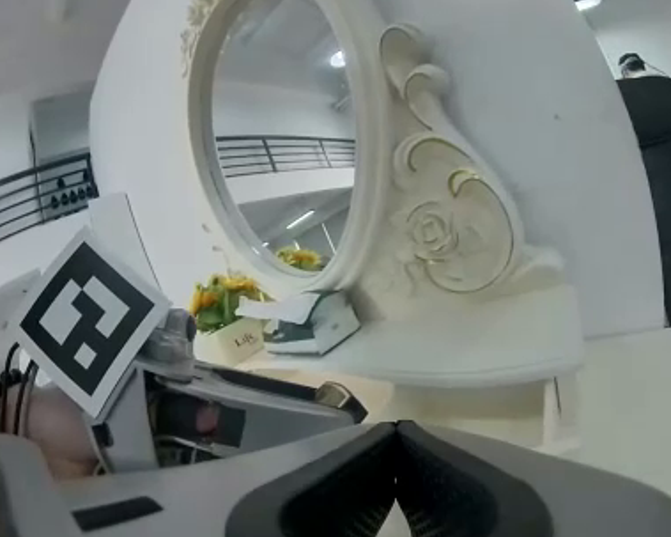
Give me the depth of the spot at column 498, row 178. approx. 23.7 cm
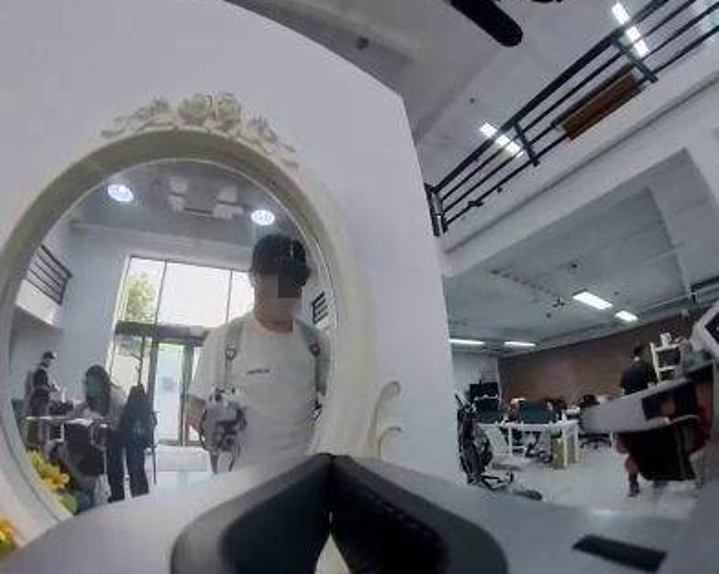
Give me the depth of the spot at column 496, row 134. approx. 283.3 cm
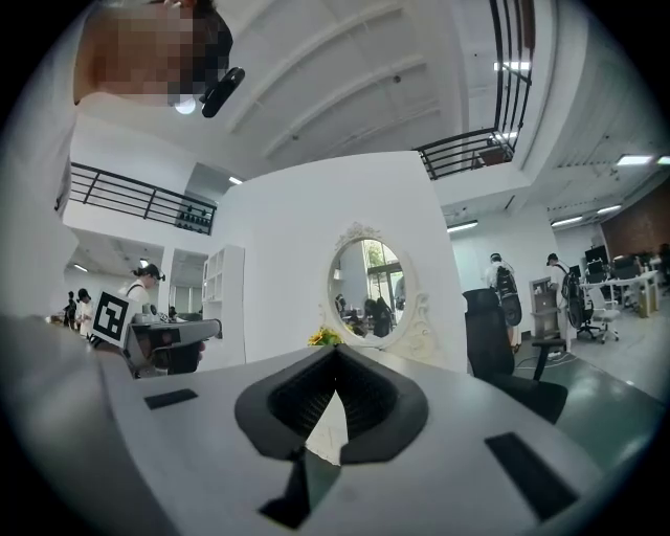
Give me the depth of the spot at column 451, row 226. approx. 246.7 cm
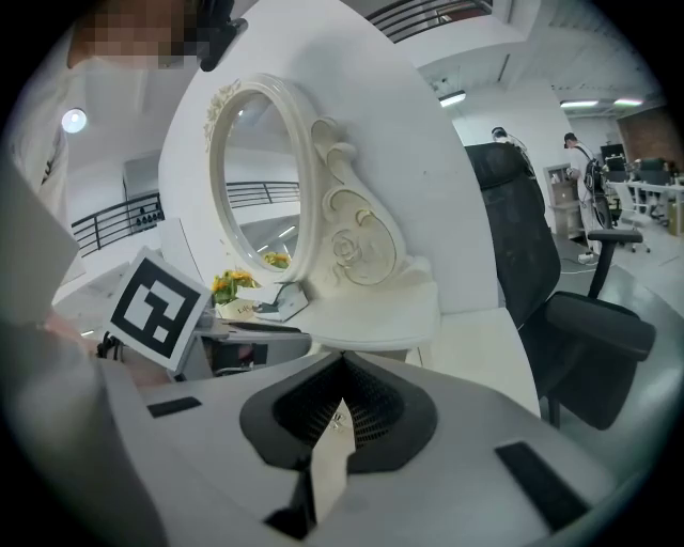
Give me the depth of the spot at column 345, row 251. approx. 27.7 cm
